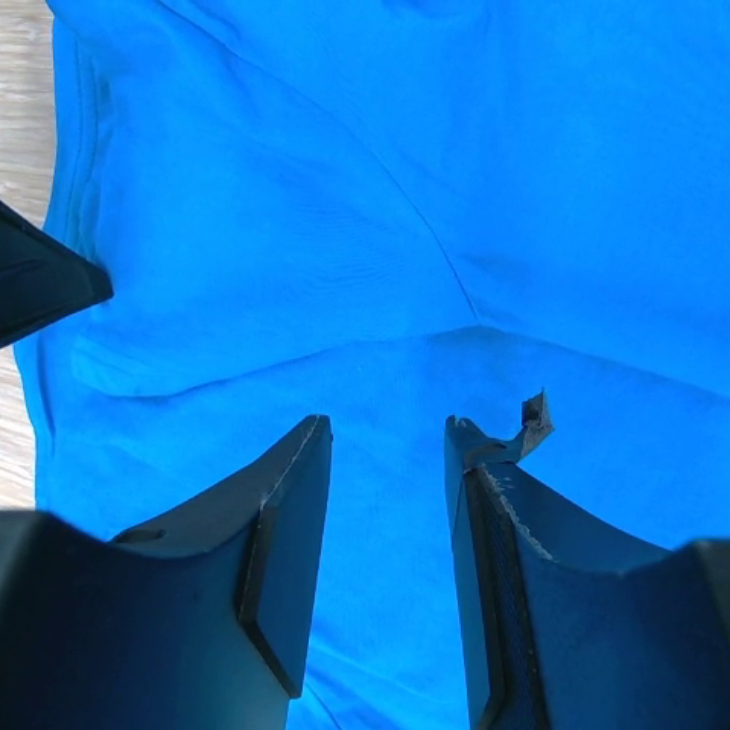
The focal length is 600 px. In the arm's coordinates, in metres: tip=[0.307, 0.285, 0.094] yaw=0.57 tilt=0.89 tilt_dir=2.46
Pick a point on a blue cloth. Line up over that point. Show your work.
Blue cloth: pixel (388, 216)
Where the gripper would land: (462, 405)
Error right in the image ≈ -0.026 m
Error up in the image ≈ 0.068 m
Image right, in the arm's axes = (cos(yaw), sin(yaw)) = (cos(0.57), sin(0.57)) = (0.842, 0.540)
Image up, in the arm's axes = (-sin(yaw), cos(yaw)) = (-0.540, 0.842)
Move = error right · image right + error up · image up = -0.026 · (0.842, 0.540) + 0.068 · (-0.540, 0.842) = (-0.059, 0.043) m
Target = tip + move = (0.307, 0.285) + (-0.059, 0.043) = (0.248, 0.328) m
Length of the move = √((-0.059)² + 0.043²) = 0.073 m
Lined up to begin with (within 0.02 m)? 0.073 ≥ 0.02, so no
